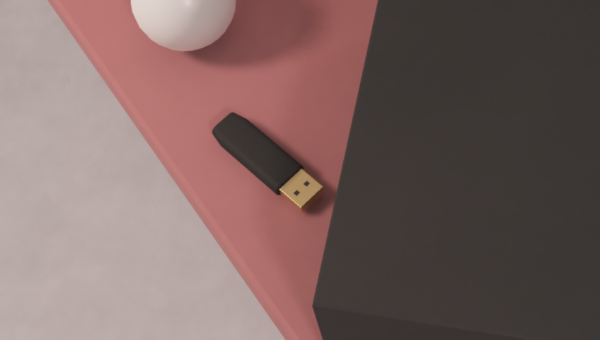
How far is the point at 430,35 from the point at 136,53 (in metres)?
0.143

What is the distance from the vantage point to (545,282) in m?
0.282

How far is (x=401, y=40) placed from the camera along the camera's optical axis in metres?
0.329

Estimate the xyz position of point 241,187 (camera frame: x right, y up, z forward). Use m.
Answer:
(-0.023, -0.007, 0.378)

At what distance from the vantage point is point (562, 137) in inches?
11.95

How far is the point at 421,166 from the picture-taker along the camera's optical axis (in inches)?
12.00

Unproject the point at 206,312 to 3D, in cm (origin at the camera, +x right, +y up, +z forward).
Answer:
(-10.0, -15.2, 104.6)

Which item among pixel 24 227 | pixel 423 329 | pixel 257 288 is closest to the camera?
pixel 423 329

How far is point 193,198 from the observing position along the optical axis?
0.380 m

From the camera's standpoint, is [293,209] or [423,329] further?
[293,209]

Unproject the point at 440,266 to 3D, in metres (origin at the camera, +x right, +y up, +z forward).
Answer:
(0.041, -0.028, 0.288)

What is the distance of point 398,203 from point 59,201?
0.892m

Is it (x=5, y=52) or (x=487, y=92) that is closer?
(x=487, y=92)

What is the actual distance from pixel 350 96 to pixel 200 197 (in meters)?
0.072

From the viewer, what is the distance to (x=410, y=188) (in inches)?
11.87

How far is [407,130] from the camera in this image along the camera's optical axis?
1.023 feet

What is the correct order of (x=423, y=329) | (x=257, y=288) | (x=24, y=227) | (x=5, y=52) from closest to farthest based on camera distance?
(x=423, y=329) < (x=257, y=288) < (x=24, y=227) < (x=5, y=52)

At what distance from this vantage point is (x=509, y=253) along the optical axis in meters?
0.287

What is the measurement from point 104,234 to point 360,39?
29.71 inches

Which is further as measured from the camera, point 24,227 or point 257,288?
point 24,227

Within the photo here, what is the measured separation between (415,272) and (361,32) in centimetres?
14.7

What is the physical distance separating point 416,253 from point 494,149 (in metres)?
0.043

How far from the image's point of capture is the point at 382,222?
297mm
